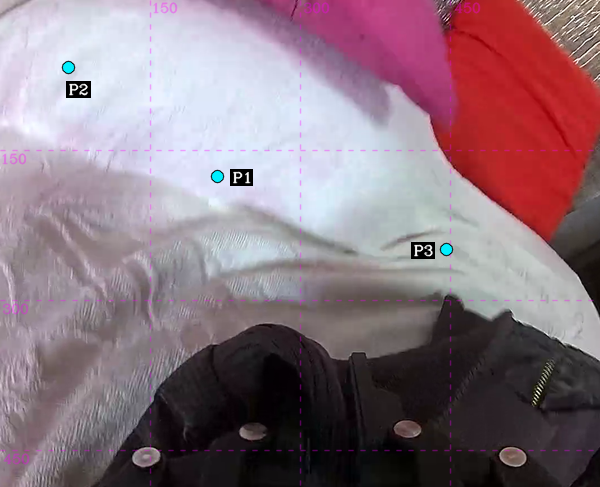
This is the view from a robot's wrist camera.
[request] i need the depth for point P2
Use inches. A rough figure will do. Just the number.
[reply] 7
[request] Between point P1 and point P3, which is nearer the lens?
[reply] point P1
